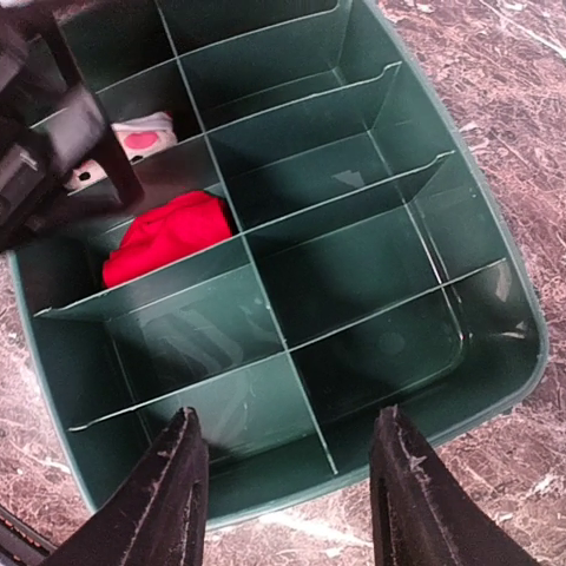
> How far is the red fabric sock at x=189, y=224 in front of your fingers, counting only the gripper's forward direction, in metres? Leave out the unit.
0.150
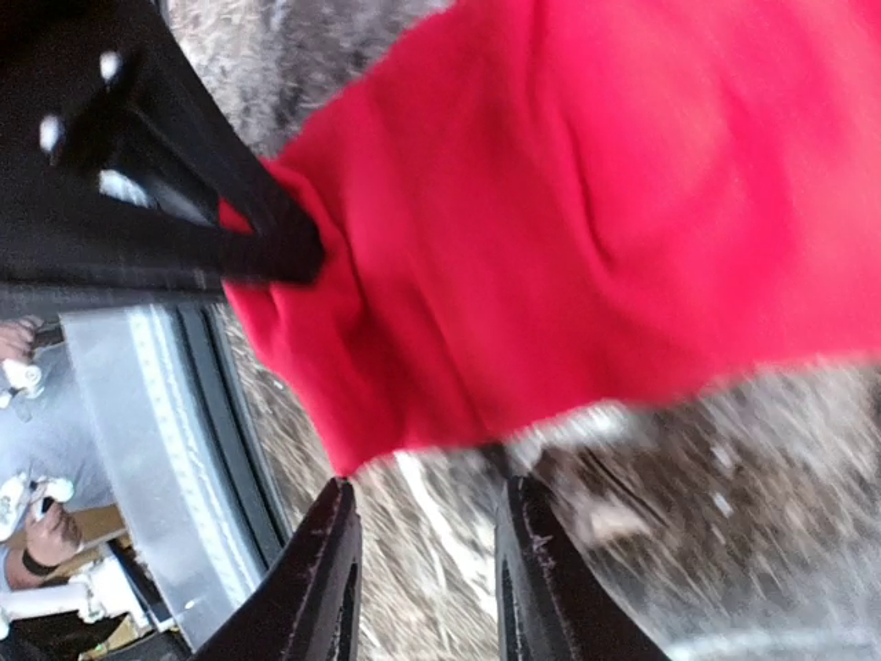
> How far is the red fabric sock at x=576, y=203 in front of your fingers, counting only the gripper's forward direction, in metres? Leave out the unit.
0.019
